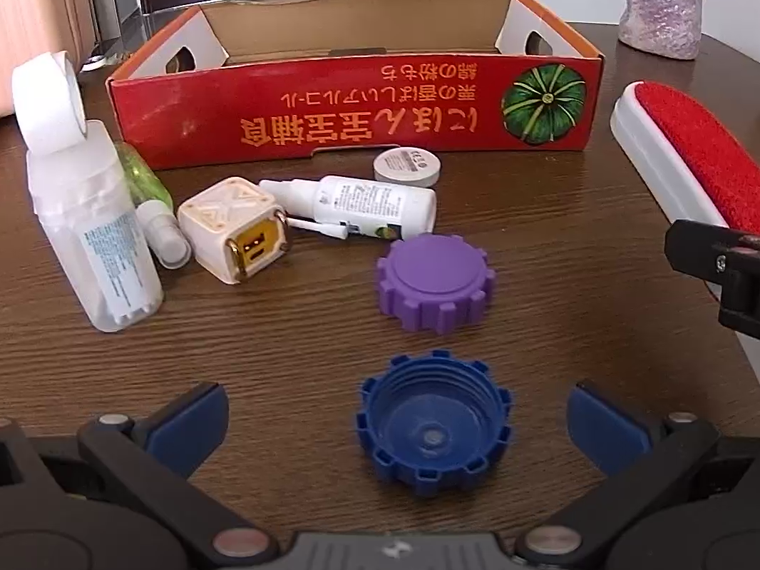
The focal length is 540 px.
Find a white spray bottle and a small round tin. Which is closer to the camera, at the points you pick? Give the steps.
White spray bottle: at (371, 205), depth ~ 26.4 cm
Small round tin: at (406, 166), depth ~ 32.0 cm
Compare the depths: 26.4 < 32.0
Answer: white spray bottle
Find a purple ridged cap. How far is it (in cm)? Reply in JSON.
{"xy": [435, 284], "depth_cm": 22.9}
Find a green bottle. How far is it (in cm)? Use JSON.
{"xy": [142, 173], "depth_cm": 29.4}
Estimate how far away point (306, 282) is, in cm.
25.6
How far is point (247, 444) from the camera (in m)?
0.19
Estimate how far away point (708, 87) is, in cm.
48.6
